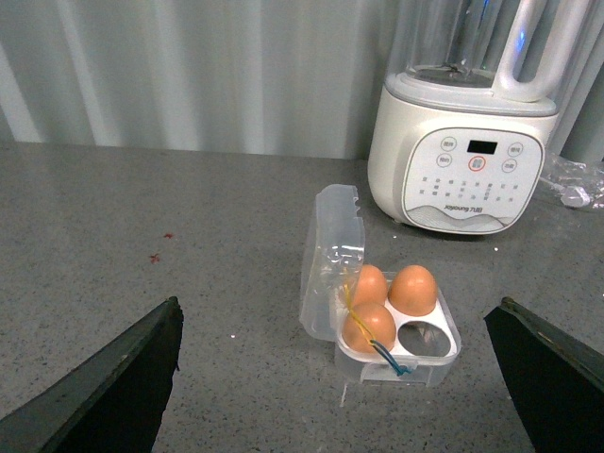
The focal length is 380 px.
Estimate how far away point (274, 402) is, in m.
0.282
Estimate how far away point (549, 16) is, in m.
0.419
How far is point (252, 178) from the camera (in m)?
0.636
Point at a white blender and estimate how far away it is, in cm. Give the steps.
Pixel: (468, 112)
Endpoints: (384, 88), (554, 124)
Apparent span = √((554 - 384)² + (124 - 88)²) = 174 px
Real span ≈ 19.7 cm
Distance from the camera = focal length · real span / apparent span = 380 · 19.7 / 174 = 43.0 cm
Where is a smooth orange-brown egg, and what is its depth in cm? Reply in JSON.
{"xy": [372, 287], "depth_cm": 32.3}
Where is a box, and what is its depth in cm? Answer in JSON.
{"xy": [427, 348], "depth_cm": 30.3}
